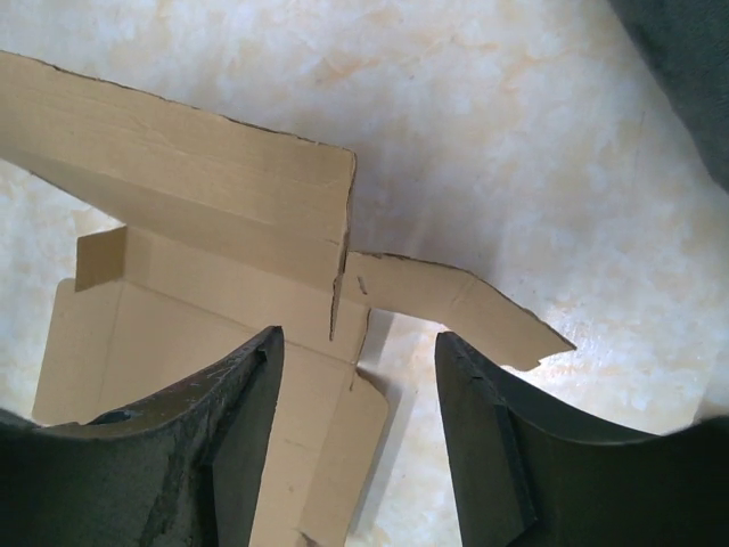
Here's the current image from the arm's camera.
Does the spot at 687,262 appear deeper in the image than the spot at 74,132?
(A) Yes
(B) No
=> (A) Yes
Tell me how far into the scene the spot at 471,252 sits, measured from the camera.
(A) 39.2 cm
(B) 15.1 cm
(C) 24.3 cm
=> (A) 39.2 cm
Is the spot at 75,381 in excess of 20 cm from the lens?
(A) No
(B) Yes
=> (B) Yes
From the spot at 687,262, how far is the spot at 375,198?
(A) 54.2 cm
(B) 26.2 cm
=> (B) 26.2 cm
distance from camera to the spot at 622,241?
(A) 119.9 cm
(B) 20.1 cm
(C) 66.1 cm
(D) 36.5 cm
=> (D) 36.5 cm
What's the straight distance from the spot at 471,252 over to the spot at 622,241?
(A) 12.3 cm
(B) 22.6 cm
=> (A) 12.3 cm
